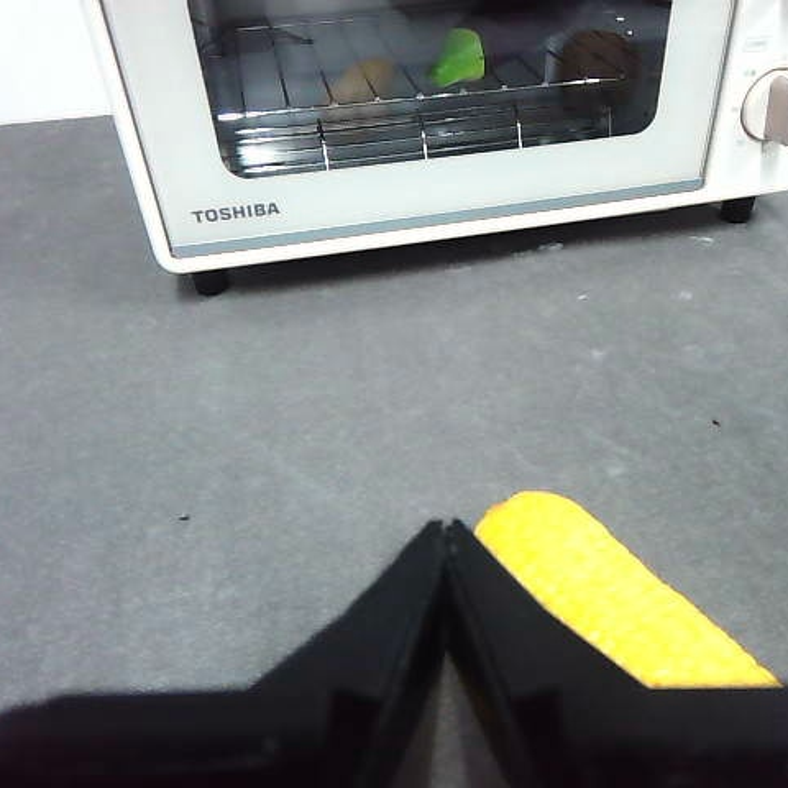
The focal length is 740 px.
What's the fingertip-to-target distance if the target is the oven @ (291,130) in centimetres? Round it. 29 cm
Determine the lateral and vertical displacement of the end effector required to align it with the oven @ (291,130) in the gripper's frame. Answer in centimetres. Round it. 7 cm left; 6 cm up
